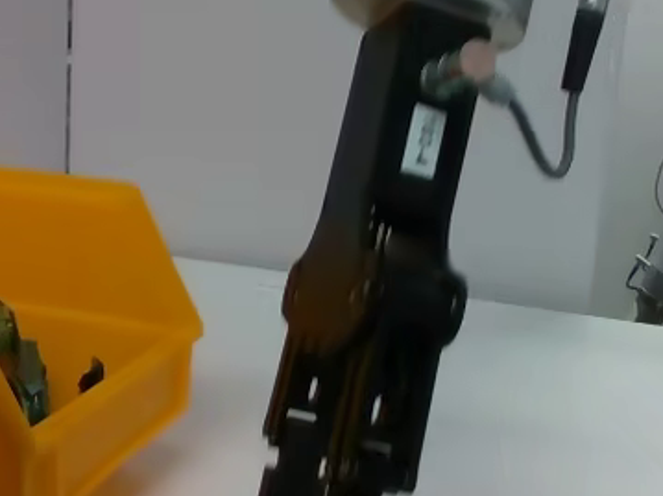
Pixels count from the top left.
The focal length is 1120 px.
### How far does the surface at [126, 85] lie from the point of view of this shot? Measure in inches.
Roughly 33.5 inches.

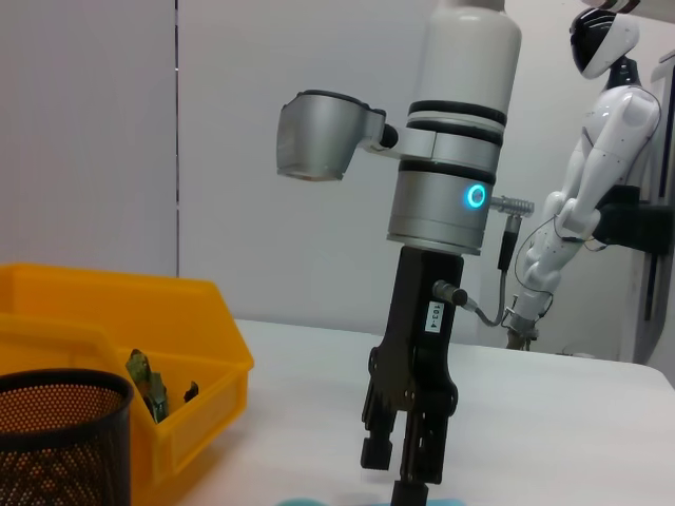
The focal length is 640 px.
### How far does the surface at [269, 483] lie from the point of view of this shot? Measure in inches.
Roughly 17.5 inches.

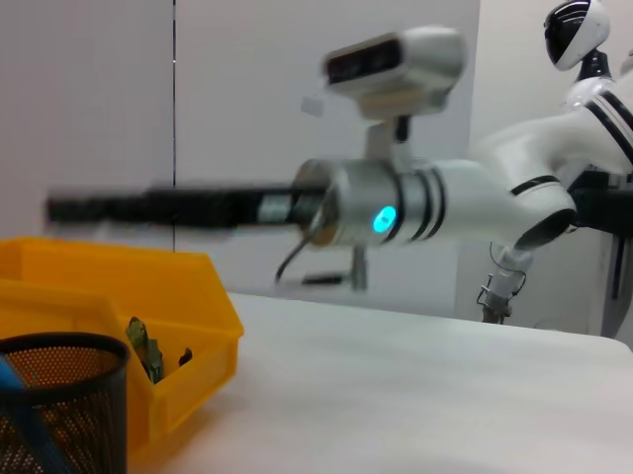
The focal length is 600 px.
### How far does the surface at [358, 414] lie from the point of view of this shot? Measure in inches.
Roughly 19.6 inches.

